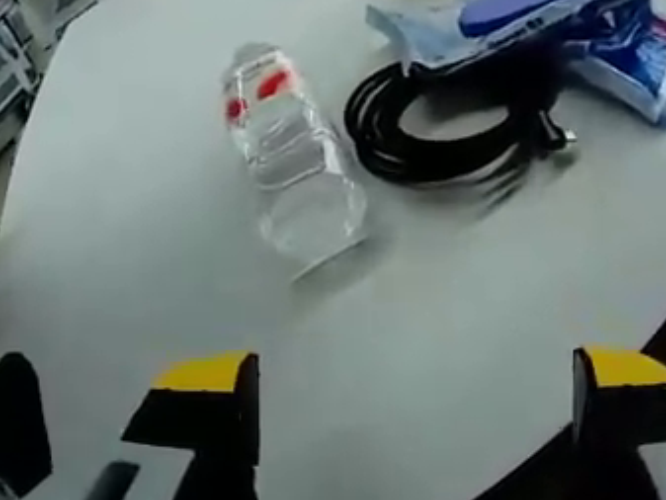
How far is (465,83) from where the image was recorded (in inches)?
9.31

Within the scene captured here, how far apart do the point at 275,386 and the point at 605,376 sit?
137 mm

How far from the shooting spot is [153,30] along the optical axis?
1.612 feet

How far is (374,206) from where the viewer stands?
0.213 m

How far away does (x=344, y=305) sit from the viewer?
191 mm

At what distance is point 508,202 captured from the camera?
0.616 ft

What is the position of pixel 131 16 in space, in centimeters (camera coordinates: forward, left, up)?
(58.5, 37.5, 37.4)

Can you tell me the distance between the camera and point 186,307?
22.1 cm

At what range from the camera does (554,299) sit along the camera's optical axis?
157 mm

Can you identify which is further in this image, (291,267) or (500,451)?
(291,267)

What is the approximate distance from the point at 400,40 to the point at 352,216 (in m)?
0.120

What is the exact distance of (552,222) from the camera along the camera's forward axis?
0.174m

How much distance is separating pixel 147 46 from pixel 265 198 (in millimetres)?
422

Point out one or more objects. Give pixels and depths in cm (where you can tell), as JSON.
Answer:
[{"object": "blue-and-white packet", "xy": [562, 18], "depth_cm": 18.4}, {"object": "clear plastic bottle", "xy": [291, 147]}, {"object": "coiled black cable", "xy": [433, 127]}, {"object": "white table", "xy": [601, 295], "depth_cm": 14.9}]

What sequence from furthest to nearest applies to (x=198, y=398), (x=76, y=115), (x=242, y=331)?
(x=76, y=115)
(x=242, y=331)
(x=198, y=398)

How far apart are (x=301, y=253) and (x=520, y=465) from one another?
0.439 feet

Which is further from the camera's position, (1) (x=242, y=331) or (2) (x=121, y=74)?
(2) (x=121, y=74)

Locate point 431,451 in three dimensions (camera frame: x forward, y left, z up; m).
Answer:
(0.146, -0.034, -0.080)
